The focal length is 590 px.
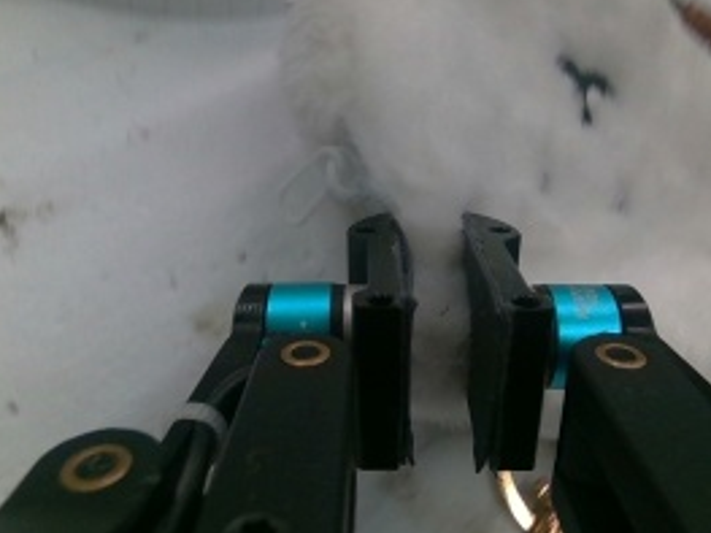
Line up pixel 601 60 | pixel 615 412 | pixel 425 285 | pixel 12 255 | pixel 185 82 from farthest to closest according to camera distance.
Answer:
pixel 185 82 → pixel 601 60 → pixel 12 255 → pixel 425 285 → pixel 615 412

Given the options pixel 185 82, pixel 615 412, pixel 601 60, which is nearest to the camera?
pixel 615 412

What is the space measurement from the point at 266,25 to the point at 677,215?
0.464 feet

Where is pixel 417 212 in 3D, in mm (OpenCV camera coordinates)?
(12, -10, 111)

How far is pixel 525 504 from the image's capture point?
0.122 m

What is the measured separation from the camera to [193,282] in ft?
0.444

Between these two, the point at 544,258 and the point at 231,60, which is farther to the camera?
the point at 231,60

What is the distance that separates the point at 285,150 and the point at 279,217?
25mm

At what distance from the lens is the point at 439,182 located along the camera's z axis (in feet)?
0.373

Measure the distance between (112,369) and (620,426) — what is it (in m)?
0.097

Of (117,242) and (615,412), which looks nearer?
(615,412)

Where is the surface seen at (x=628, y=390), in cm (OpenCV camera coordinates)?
(3.1, 1.4, 6.5)

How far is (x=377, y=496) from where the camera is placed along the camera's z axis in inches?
4.59

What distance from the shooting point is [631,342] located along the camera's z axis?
0.073 meters

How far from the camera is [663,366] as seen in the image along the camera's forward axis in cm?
6.8

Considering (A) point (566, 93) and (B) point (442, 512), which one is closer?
(B) point (442, 512)

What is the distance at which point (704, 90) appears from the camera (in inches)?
6.00

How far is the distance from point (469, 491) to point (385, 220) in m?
0.060

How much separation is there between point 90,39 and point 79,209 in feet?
0.215

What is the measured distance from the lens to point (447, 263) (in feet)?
0.355

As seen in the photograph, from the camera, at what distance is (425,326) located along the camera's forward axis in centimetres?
10.0

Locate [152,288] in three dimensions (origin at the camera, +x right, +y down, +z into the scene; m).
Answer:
(-0.045, 0.005, 0.132)
